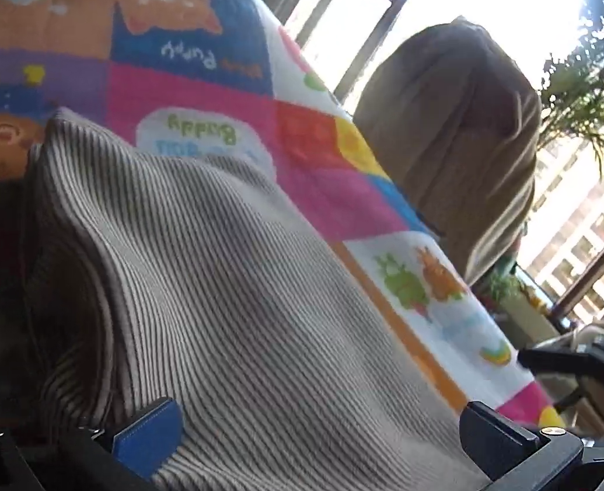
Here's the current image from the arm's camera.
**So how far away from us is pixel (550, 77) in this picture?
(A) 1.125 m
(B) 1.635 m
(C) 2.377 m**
B

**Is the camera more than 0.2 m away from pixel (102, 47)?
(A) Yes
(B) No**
A

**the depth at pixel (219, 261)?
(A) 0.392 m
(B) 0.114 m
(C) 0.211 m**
C

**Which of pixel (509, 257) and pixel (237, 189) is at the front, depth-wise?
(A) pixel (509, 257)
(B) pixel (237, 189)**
B

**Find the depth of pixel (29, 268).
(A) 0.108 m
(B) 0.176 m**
B

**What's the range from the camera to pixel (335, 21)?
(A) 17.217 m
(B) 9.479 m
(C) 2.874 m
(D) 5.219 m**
C

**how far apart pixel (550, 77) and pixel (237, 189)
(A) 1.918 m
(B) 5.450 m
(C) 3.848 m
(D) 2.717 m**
A

